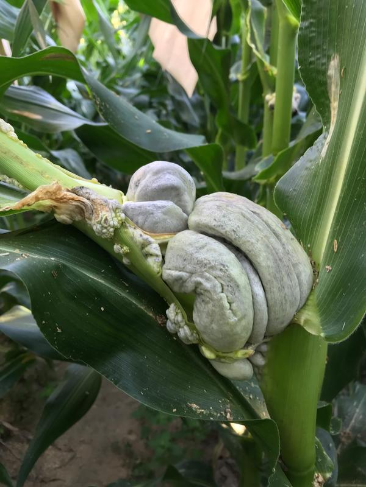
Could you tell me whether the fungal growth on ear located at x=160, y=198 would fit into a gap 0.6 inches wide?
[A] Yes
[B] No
B
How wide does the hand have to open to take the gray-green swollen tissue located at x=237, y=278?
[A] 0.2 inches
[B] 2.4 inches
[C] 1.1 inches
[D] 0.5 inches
B
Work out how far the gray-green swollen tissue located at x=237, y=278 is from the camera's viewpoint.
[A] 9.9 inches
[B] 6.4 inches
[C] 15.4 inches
A
